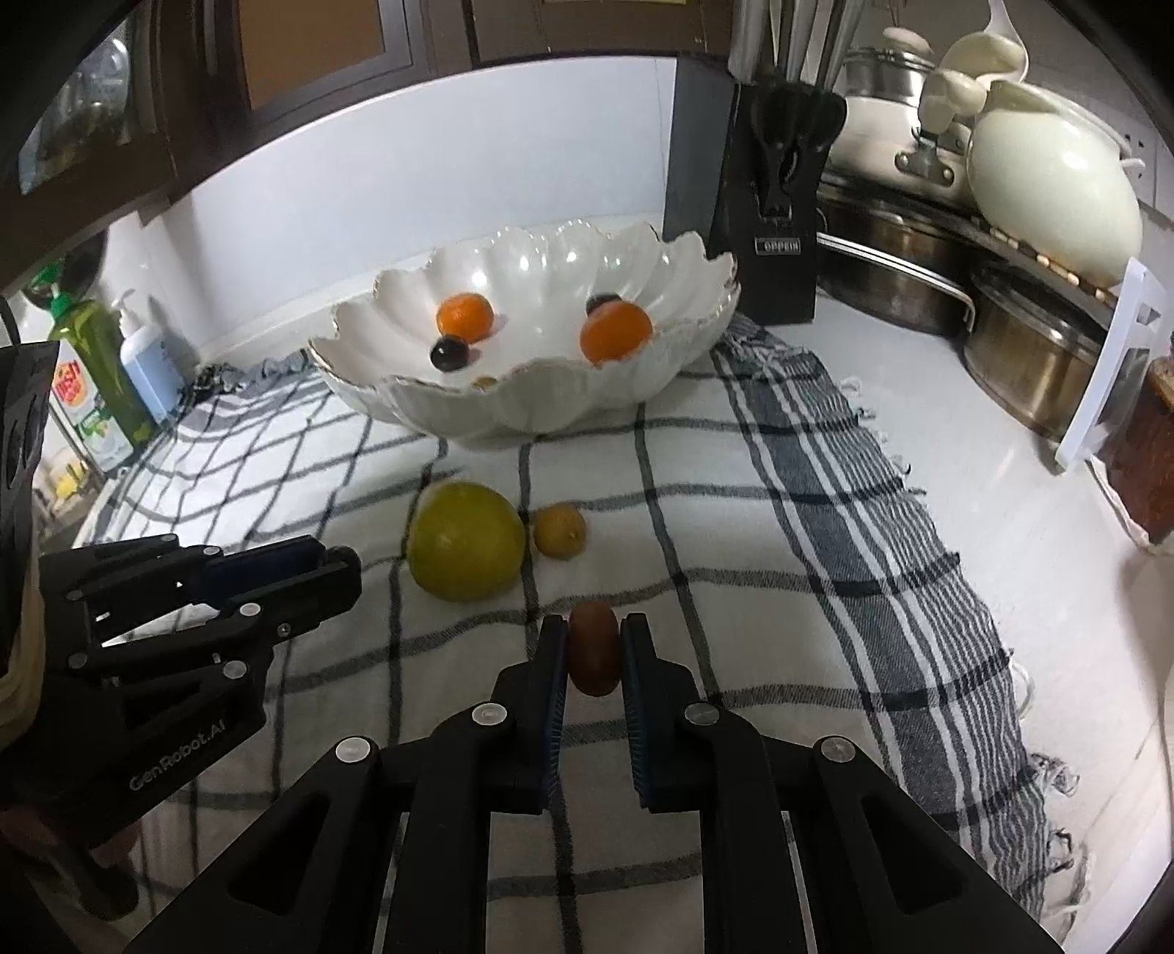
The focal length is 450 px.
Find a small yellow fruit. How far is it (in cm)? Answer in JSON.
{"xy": [560, 528], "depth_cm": 18.5}
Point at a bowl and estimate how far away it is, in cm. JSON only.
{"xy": [527, 379], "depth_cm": 17.5}
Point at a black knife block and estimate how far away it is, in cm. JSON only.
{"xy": [748, 150], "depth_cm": 22.2}
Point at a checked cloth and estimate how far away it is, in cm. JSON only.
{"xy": [784, 564], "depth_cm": 17.8}
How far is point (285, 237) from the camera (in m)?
0.33
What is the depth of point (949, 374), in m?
0.28
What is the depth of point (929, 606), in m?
0.15
